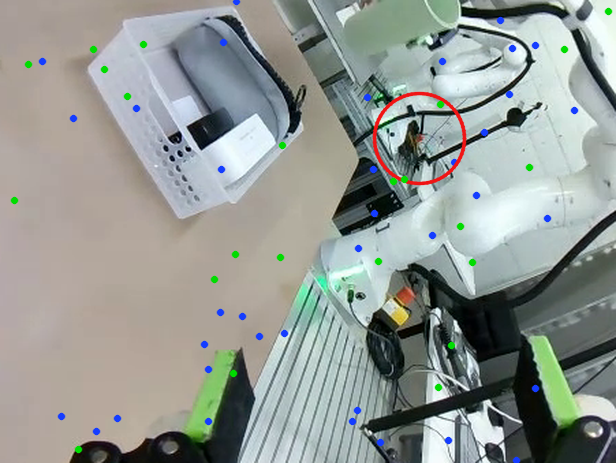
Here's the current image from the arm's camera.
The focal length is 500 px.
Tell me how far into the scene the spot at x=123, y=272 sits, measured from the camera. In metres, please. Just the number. 0.426
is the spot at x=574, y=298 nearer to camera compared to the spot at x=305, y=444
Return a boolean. False
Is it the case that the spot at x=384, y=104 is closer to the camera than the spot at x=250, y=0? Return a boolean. False
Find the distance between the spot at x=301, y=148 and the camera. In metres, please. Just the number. 0.882
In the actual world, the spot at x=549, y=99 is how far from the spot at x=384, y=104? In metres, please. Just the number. 1.123
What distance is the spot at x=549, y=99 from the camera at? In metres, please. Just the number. 2.675
